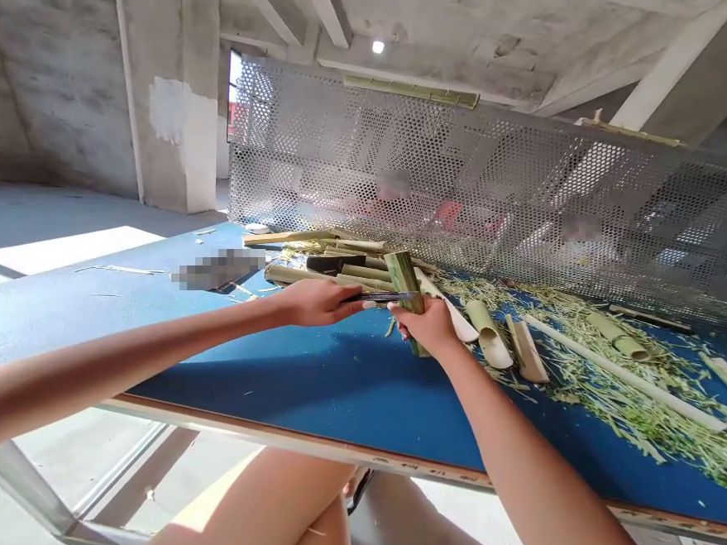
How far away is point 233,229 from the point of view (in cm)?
68.9

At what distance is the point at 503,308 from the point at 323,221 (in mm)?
759

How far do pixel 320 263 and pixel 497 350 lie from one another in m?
0.378

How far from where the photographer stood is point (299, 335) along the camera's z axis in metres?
0.358

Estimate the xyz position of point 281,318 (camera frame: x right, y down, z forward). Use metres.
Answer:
(-0.092, 0.067, 0.294)

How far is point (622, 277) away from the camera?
117.2 cm

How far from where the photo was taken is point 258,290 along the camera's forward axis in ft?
1.433

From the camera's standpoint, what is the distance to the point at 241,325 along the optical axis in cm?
27.7

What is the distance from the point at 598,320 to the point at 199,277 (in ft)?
2.857

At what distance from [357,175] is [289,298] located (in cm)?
140.9

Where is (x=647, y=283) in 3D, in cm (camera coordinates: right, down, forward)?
(126.6, 6.3, 118.3)

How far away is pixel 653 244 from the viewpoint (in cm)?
164.6

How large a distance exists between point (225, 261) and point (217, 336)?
25.0cm

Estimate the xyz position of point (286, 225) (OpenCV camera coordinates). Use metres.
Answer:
(-0.250, -0.206, 0.844)

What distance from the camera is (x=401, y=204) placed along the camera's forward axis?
1336mm

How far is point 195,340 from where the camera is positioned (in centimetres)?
25.5

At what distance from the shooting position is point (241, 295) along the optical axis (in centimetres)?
41.4
